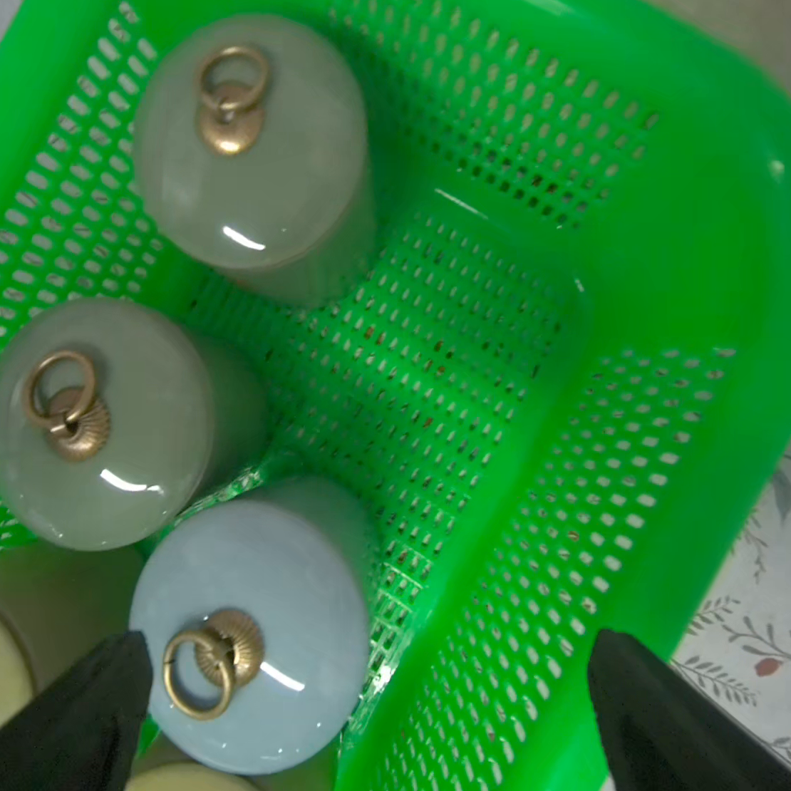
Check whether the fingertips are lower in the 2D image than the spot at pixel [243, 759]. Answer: No.
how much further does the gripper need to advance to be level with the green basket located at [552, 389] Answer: 15.0cm.
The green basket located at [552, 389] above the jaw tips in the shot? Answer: Yes.
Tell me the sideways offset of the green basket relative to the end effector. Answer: Right: 8.9cm.
